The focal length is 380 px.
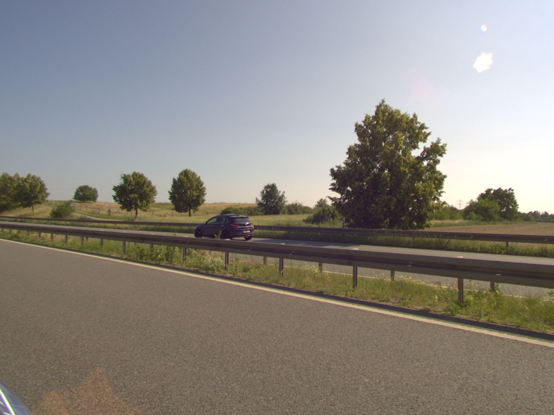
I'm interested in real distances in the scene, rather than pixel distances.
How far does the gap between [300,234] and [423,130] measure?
942 cm

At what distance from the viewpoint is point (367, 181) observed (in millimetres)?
21315

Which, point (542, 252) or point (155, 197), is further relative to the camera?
point (155, 197)

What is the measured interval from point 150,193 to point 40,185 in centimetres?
2722

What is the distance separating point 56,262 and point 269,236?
10.0m

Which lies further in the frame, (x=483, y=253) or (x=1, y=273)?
(x=483, y=253)

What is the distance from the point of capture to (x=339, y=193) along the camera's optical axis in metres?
22.7

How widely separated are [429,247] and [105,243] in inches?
552

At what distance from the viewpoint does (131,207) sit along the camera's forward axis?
59.8 meters

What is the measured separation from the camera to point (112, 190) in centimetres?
6069

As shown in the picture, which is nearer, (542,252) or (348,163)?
(542,252)

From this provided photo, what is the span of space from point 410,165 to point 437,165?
3.29m

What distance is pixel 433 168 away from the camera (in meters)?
21.4

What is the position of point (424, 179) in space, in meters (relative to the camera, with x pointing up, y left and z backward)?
(1.60, -8.67, -21.70)

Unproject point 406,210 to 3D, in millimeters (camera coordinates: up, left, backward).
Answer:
(-172, -7422, -21136)

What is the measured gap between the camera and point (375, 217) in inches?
806

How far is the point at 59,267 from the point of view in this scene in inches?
412

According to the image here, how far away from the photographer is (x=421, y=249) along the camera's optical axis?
1658 centimetres

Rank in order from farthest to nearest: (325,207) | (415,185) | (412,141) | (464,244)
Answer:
(325,207) → (412,141) → (415,185) → (464,244)

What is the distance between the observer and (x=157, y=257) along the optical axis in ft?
38.5

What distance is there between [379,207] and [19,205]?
2919 inches

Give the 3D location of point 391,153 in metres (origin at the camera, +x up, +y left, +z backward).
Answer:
(2.87, -6.30, -20.22)

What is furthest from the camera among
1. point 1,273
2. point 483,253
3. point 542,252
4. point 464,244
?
point 464,244
